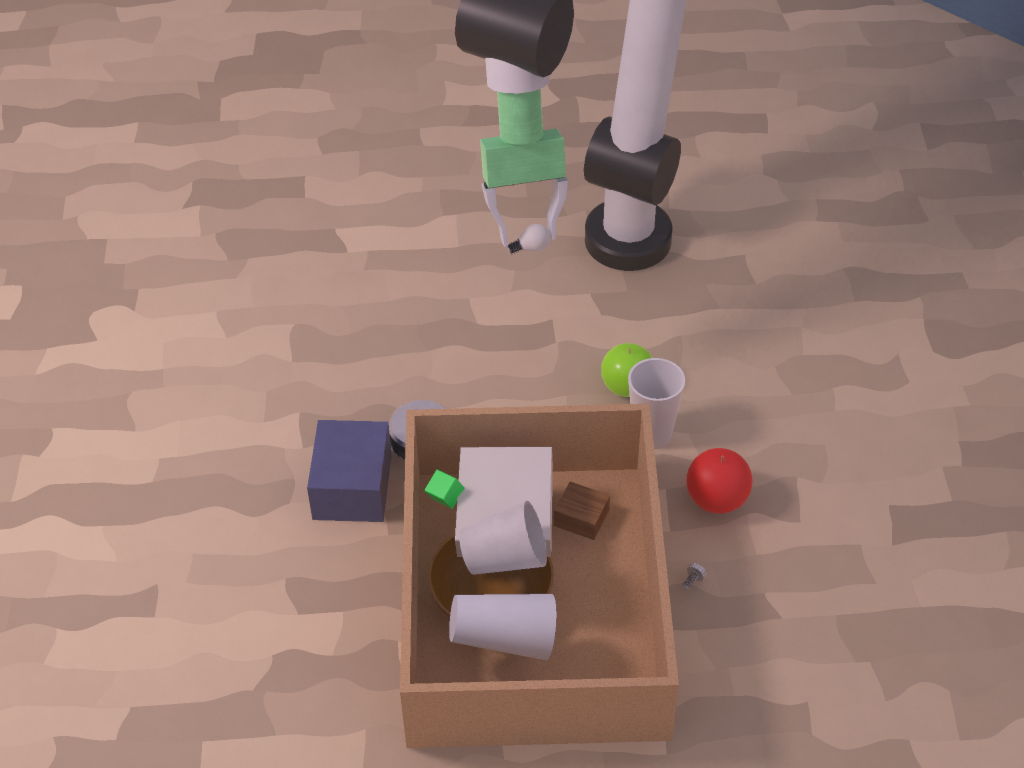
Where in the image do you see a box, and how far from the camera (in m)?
(504, 485), 2.017 m

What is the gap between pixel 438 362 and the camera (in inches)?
89.61

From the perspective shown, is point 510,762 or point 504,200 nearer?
point 510,762

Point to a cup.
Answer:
[659,393]

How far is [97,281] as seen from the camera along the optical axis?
2386 mm

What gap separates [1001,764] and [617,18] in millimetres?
1429

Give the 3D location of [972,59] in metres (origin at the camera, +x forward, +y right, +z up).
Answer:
(2.701, 0.743, 0.524)

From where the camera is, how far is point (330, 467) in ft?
6.798

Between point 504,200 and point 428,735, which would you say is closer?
point 428,735

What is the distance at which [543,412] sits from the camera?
81.00 inches

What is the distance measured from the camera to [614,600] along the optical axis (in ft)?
6.605

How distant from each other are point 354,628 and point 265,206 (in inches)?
30.05

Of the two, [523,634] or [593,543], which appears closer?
[523,634]

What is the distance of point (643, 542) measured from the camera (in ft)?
6.790

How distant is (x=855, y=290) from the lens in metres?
2.358

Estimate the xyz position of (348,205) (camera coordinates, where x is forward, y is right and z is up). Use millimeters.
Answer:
(2486, -243, 265)

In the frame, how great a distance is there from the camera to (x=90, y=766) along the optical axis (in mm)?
1877

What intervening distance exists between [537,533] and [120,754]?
0.535 m

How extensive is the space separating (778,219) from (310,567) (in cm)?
88.8
